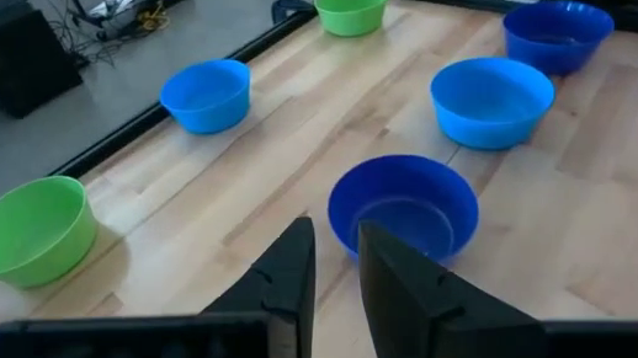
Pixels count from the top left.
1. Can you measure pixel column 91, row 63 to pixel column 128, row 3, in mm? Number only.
593
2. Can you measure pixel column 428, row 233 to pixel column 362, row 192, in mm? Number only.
68
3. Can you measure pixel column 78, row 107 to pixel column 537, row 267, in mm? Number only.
2562
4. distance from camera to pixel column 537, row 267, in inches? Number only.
12.7
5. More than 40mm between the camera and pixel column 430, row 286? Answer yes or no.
Yes
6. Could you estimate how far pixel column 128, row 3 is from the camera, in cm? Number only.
289.2
